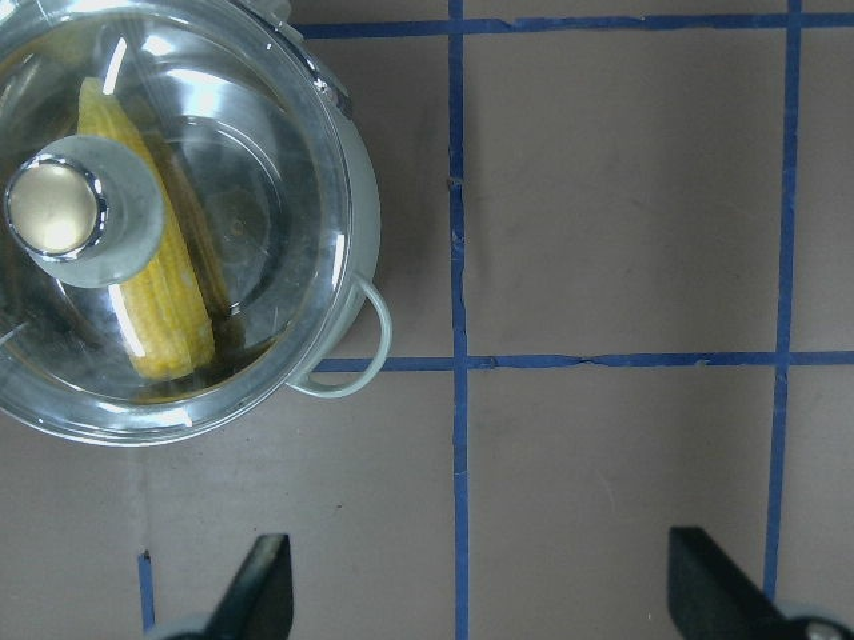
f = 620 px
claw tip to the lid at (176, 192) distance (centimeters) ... 33.5
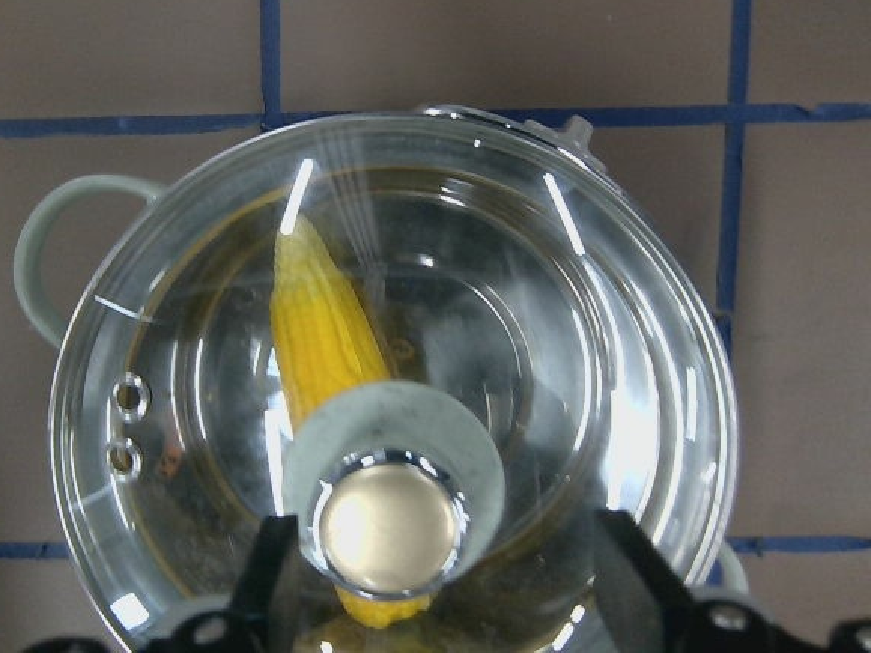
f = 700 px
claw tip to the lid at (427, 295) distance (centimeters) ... 17.0
